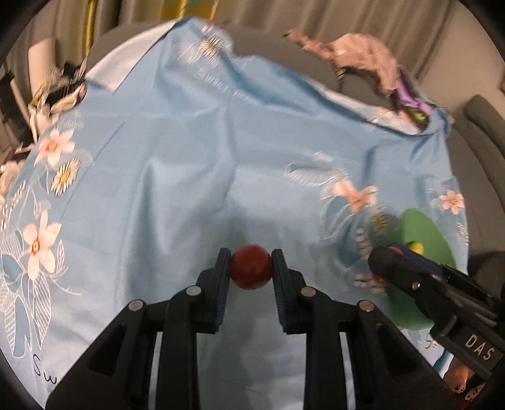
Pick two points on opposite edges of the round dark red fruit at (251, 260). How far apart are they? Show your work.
Physical size ≈ 2.7 cm
Edge pixels: (251, 244), (251, 289)
Size in the image = 289 − 244 = 45 px
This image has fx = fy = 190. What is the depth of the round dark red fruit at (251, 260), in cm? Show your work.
Distance = focal length × physical size ÷ size in the image = 190 × 2.7 ÷ 45 = 11.4 cm
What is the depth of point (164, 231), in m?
0.191
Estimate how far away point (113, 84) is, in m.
0.316
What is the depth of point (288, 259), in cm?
22.0
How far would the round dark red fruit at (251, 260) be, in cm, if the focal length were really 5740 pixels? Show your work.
Distance = focal length × physical size ÷ size in the image = 5740 × 2.7 ÷ 45 = 344.4 cm
